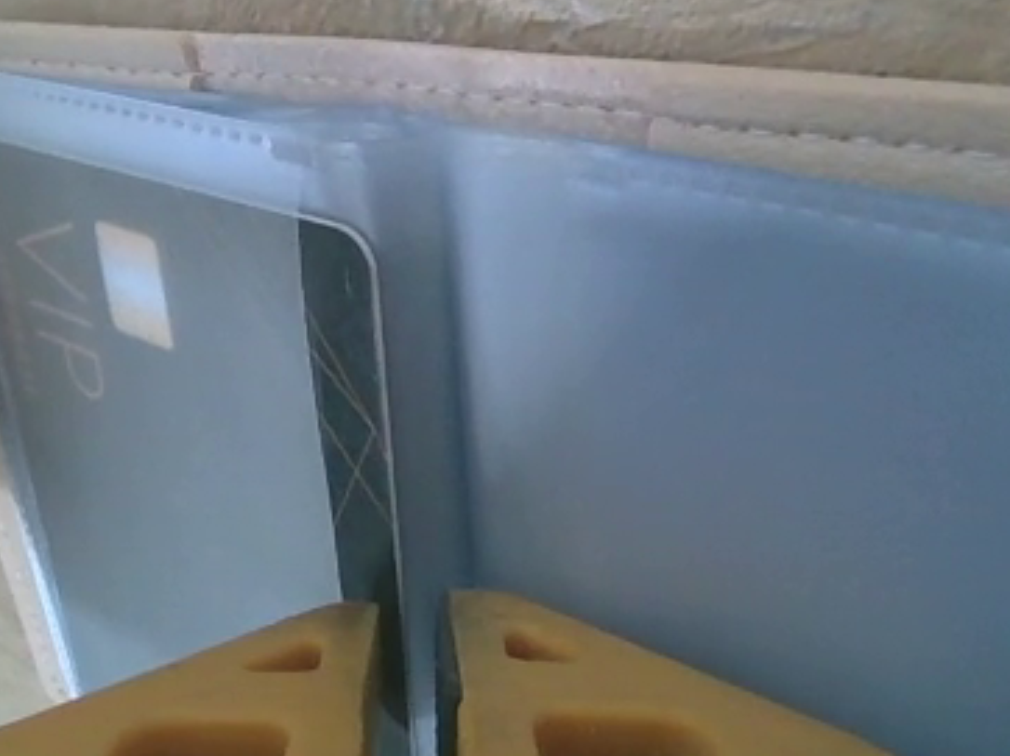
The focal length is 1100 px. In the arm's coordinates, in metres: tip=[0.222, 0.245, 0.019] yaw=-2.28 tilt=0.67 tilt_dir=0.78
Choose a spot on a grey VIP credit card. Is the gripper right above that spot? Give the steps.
Grey VIP credit card: pixel (193, 397)
Where the gripper would land: (424, 639)
Gap right in the image ≈ -0.031 m
Gap up in the image ≈ 0.012 m
Image right, in the arm's axes = (cos(yaw), sin(yaw)) = (cos(-2.28), sin(-2.28)) = (-0.651, -0.759)
Image up, in the arm's axes = (-sin(yaw), cos(yaw)) = (0.759, -0.651)
Move = gap right · image right + gap up · image up = -0.031 · (-0.651, -0.759) + 0.012 · (0.759, -0.651) = (0.029, 0.016) m
Target = tip + move = (0.222, 0.245) + (0.029, 0.016) = (0.251, 0.261) m
Distance to move = √(0.029² + 0.016²) = 0.033 m
Lined up (within 0.02 m)? 0.033 ≥ 0.02, so no
